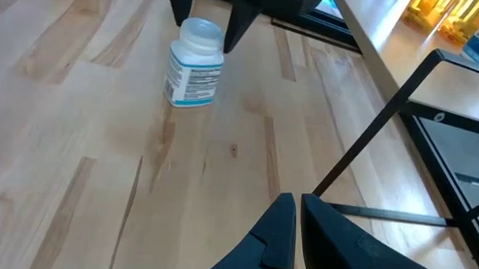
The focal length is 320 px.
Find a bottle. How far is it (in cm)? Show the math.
Location: (196, 57)
Opposite edges: (188, 107), (202, 18)
Apparent size = sqrt((202 - 188)^2 + (107 - 18)^2) = 90 px
Real size: about 9.0 cm
Distance from the camera = focal length * real size / apparent size = 320 * 9.0 / 90 = 32.0 cm
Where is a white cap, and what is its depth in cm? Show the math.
Location: (201, 32)
Opposite edges: (180, 30), (221, 40)
Apparent size = sqrt((221 - 180)^2 + (40 - 30)^2) = 42 px
Real size: about 3.8 cm
Distance from the camera = focal length * real size / apparent size = 320 * 3.8 / 42 = 29.0 cm
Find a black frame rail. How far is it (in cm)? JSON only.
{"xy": [402, 105], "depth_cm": 20.9}
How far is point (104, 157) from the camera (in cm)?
26.4
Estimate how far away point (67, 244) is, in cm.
21.0
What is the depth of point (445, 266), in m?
0.324
